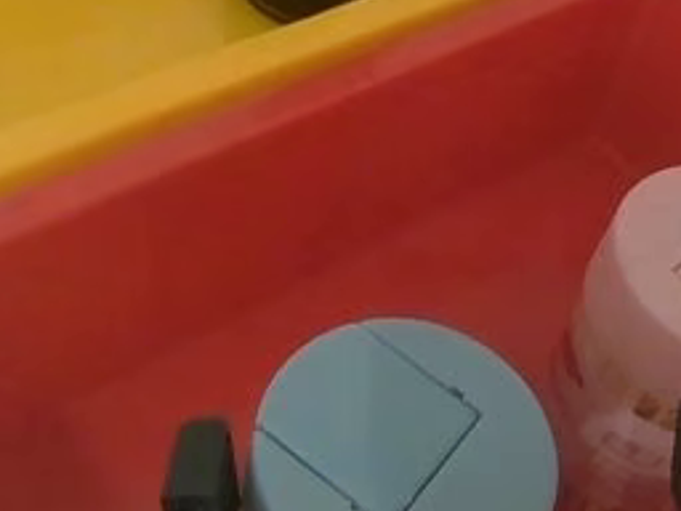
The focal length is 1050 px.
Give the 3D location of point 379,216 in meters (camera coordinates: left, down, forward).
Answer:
(-0.011, -0.010, 0.275)

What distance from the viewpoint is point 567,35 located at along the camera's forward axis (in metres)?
0.272

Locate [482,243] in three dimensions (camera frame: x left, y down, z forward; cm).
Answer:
(-4.0, -0.3, 29.1)

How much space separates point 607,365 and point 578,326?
0.039ft

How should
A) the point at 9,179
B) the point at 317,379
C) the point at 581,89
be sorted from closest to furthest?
the point at 317,379 < the point at 9,179 < the point at 581,89

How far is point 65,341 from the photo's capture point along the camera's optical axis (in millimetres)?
229

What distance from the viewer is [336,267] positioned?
278 millimetres

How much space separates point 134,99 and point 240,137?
0.023 meters

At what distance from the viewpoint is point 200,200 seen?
0.741 feet

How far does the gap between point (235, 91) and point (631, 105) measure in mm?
134

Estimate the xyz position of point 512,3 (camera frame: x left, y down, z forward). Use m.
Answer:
(-0.044, -0.064, 0.260)

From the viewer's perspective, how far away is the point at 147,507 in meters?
0.236

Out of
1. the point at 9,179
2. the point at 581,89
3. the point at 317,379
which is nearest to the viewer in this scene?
the point at 317,379

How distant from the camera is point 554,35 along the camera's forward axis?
0.881 feet

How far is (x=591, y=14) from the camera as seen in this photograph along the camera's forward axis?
10.75 inches

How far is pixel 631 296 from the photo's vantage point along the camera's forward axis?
7.59 inches

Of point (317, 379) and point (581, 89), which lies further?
point (581, 89)

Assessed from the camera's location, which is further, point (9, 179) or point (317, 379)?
point (9, 179)

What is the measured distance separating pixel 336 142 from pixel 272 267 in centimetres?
3.7

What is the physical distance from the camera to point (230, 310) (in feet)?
0.855

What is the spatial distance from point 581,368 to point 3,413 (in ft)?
0.406

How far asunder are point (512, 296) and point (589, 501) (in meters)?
0.064
